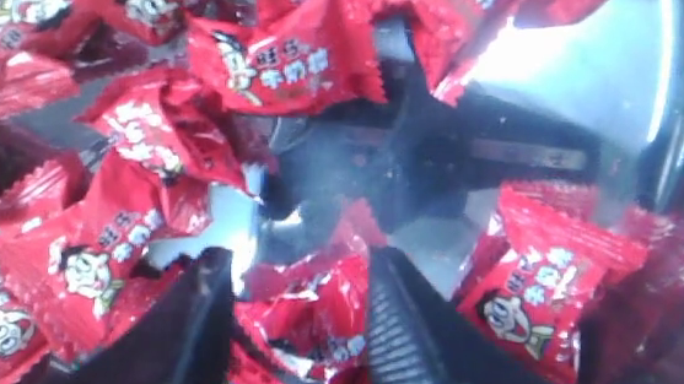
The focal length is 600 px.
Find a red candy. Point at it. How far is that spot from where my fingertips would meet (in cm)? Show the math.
Where the fingertips would meet: at (303, 289), depth ≈ 12.0 cm
Red candy: at (306, 63), depth ≈ 11.6 cm
Ahead = object depth - fingertip depth = 11.6 - 12.0 = -0.4 cm
Right of the fingertips ≈ 0.1 cm
Down from the fingertips ≈ -4.5 cm
Distance = √(ahead² + right² + down²) = √((-0.4)² + 0.1² + (-4.5)²) = 4.5 cm
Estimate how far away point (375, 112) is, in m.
0.137
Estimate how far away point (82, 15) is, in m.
0.126
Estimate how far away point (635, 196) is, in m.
0.132
